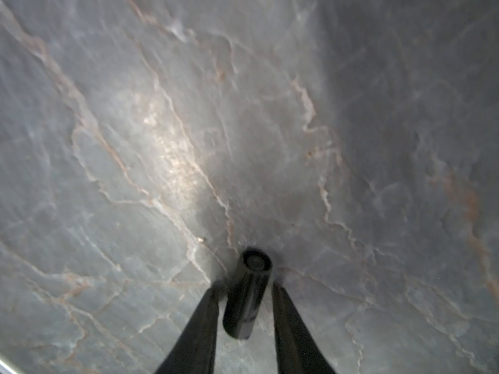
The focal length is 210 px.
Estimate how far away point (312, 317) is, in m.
0.099
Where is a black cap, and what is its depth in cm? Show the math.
Location: (245, 304)
Endpoints: (232, 336), (259, 250)
Span in the image = sqrt((259 - 232)^2 + (336 - 250)^2) = 90 px
True span: about 4.0 cm
Distance = focal length * true span / span in the image = 210 * 4.0 / 90 = 9.3 cm
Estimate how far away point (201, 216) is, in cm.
8.2
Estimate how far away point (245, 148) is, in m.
0.071
